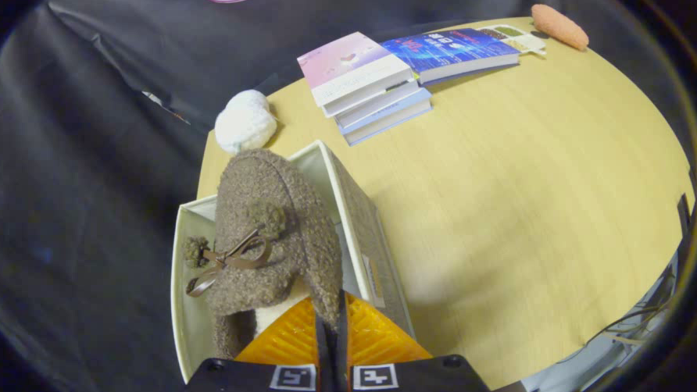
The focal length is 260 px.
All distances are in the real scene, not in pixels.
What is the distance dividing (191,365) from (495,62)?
682mm

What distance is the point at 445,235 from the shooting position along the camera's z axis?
1.031 feet

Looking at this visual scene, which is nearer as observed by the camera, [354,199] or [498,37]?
[354,199]

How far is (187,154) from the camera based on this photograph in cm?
66.2

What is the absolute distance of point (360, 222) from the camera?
20.1 cm

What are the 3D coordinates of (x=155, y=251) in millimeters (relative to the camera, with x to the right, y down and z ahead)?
(-430, 141, 440)

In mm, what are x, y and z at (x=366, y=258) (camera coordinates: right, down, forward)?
(13, 50, 172)

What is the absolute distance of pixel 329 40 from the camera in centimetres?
64.8

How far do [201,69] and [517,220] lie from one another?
85.6 centimetres

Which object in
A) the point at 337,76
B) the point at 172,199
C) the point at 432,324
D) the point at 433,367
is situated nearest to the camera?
the point at 433,367

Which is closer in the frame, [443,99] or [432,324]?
[432,324]

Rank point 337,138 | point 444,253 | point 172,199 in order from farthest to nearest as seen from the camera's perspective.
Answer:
point 172,199 → point 337,138 → point 444,253

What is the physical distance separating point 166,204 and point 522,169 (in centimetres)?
74.8

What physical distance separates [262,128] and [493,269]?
474 millimetres

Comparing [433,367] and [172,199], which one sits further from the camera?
[172,199]

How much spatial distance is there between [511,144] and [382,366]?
389 millimetres

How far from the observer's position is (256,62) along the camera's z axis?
636 mm

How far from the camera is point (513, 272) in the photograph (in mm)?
257

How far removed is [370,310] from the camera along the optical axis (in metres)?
0.118

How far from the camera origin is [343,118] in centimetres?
39.5

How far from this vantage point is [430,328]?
26.1 cm

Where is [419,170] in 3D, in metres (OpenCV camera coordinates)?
(0.107, -0.044, 0.372)

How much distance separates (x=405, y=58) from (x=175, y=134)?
67.3 centimetres
